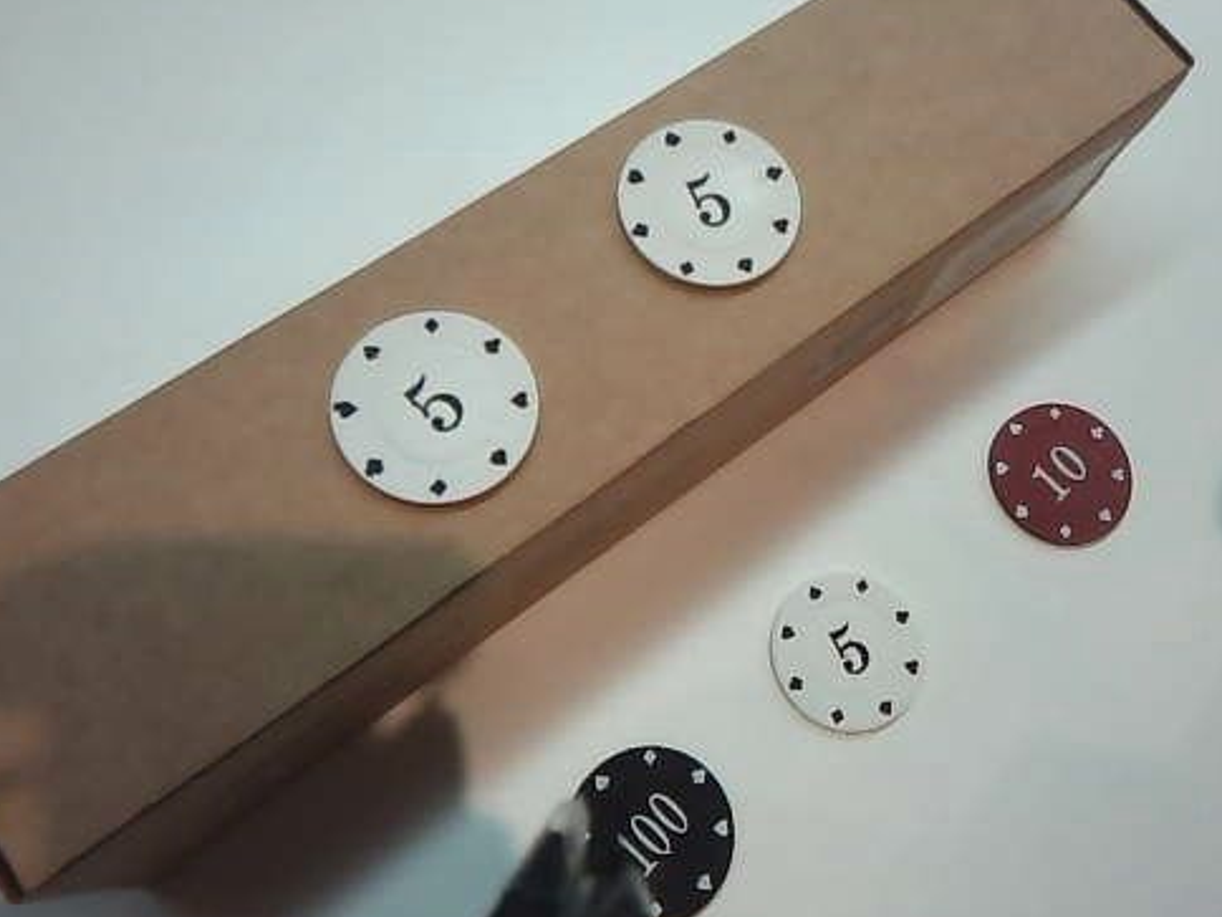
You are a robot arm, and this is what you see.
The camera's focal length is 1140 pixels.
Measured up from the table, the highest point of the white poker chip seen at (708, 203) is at 2.7 inches.
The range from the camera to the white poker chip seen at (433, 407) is 8.5 inches.
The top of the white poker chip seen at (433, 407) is 2.7 inches above the table.
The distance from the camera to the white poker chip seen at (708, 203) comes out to 9.3 inches.
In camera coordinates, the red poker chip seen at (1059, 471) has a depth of 12.0 inches.
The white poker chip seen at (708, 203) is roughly 1.5 inches across.
